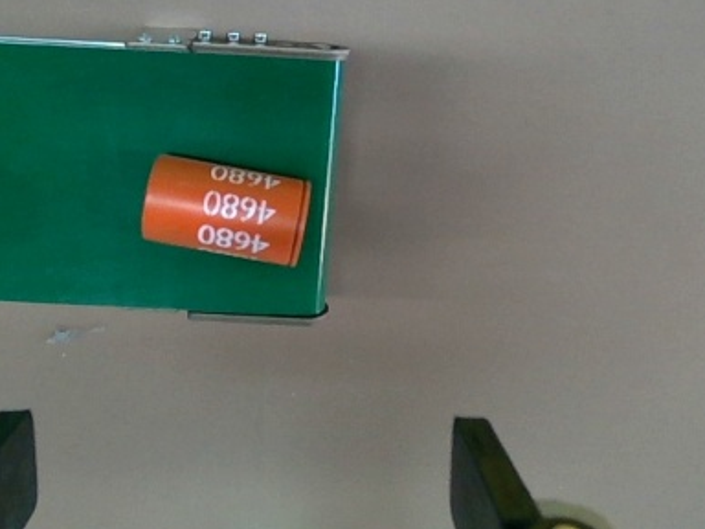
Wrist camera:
**Question:** Check the wrist cam and decide if the hand goes up or down to aim at the green tray at (54, 131).
**Answer:** Up.

**Question:** Should the TCP slide left or right to align with the green tray at (54, 131)?
**Answer:** Left.

**Question:** What's the forward offset of the green tray at (54, 131) from the fingertips along the tool axis?
**Answer:** 22.4 cm.

